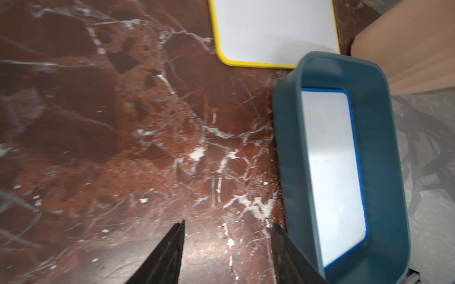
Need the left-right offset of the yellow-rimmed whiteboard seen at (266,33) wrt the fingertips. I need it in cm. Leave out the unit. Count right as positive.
6.8
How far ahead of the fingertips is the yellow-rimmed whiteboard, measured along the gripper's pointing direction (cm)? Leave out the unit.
25.5
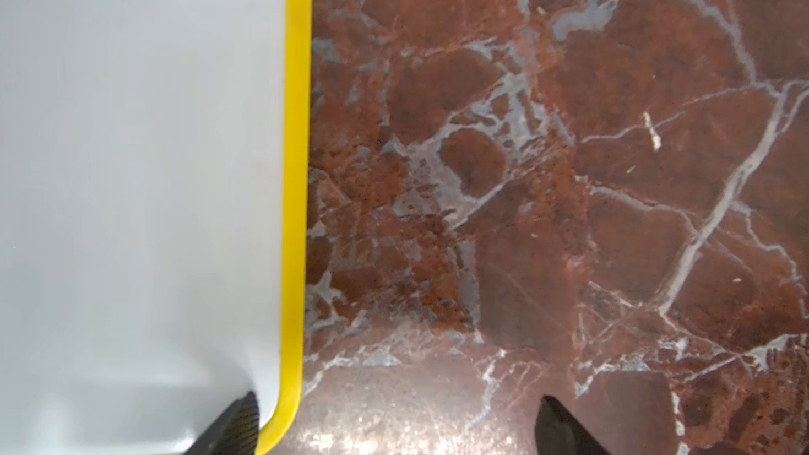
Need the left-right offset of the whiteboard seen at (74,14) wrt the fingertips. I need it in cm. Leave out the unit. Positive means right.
-6.6
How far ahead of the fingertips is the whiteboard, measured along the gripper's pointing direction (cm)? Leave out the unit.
2.4
